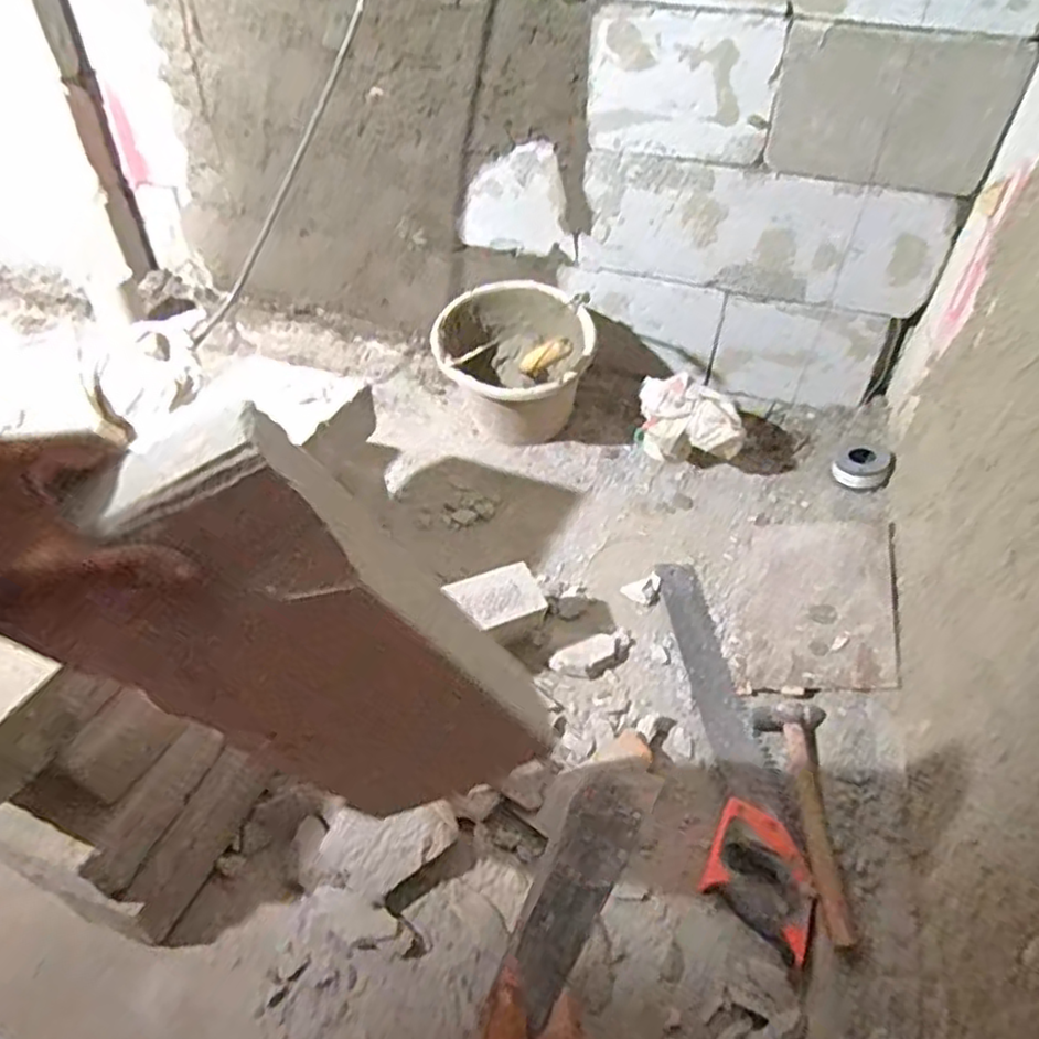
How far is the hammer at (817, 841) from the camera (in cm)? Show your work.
Opposite edges: (772, 703), (856, 945)
Real size parallel to the image plane ≈ 29.8 cm
Apparent size = √((856 − 772)² + (945 − 703)²) = 256 px
Focal length ≈ 750 px
Distance = focal length × real size / apparent size = 750 × 29.8 / 256 = 87.3 cm
